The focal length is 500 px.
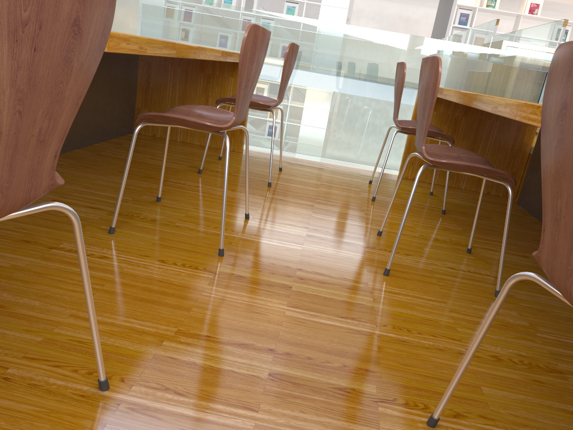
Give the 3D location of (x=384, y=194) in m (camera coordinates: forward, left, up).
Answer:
(2.73, -0.54, 0.11)

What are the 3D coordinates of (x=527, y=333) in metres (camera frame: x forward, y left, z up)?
(1.38, -0.67, -0.33)

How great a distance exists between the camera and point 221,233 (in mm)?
1540

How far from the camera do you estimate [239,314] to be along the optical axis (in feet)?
4.02

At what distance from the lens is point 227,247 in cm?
163

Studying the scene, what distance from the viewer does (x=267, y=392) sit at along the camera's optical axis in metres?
0.96

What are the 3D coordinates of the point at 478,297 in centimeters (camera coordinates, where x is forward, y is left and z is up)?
(157, -60, -26)

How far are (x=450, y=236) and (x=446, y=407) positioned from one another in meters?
1.26

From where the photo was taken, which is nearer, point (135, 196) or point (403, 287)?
point (403, 287)

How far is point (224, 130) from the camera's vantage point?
1557 millimetres

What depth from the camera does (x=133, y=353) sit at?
100cm

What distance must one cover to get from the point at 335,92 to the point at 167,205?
1651mm

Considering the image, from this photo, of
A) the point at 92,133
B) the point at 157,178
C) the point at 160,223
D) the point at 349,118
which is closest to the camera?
the point at 160,223

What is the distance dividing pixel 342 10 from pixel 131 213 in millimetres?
7645

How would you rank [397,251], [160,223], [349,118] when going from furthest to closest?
[349,118]
[397,251]
[160,223]

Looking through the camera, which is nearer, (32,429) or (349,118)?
(32,429)

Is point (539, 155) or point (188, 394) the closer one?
point (188, 394)

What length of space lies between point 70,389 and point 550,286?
0.81 metres

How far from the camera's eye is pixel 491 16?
37.9 ft

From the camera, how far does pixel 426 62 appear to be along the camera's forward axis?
62.2 inches

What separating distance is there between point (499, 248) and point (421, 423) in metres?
1.35

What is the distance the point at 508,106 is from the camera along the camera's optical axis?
4.44 ft

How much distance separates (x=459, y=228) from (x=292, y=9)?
7.21 meters
